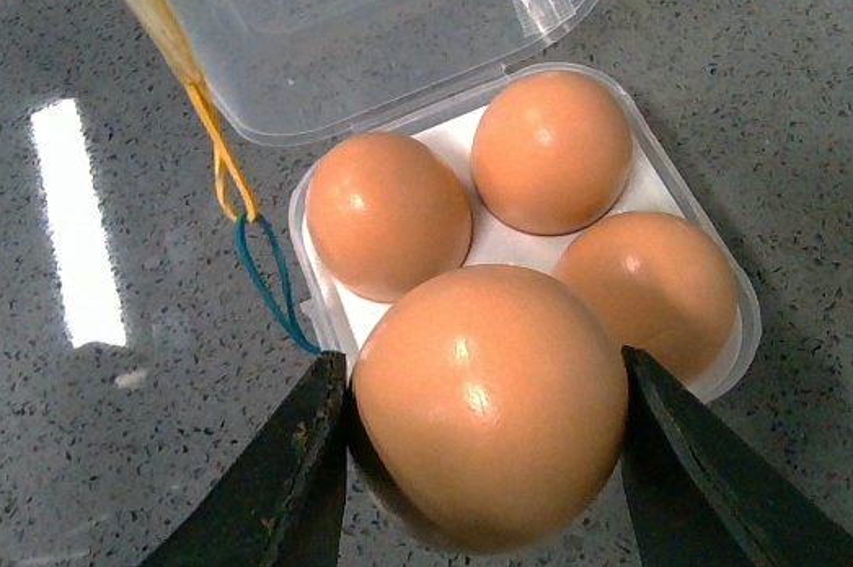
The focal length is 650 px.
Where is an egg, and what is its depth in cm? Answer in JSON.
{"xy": [491, 382], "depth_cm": 8.3}
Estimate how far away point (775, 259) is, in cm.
19.3
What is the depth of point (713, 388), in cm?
14.4
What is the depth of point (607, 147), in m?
0.155
